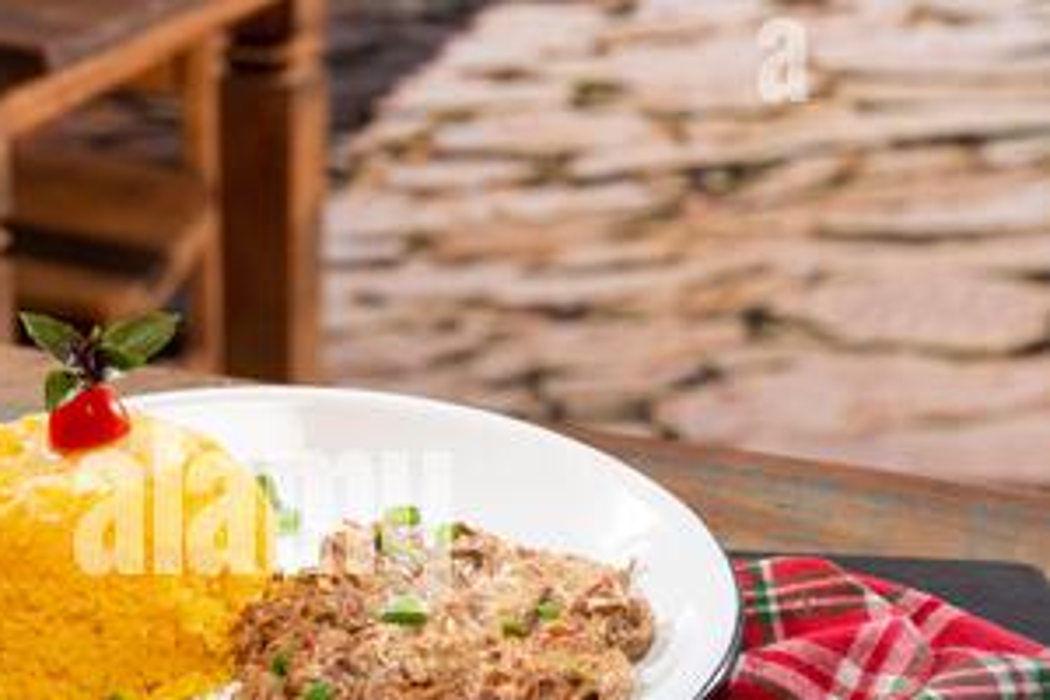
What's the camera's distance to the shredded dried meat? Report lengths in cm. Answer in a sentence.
The shredded dried meat appears at a camera distance of 82cm.

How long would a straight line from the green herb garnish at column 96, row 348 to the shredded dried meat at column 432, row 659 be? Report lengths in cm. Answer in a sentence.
Measured in 3D, the distance from the green herb garnish at column 96, row 348 to the shredded dried meat at column 432, row 659 is 15cm.

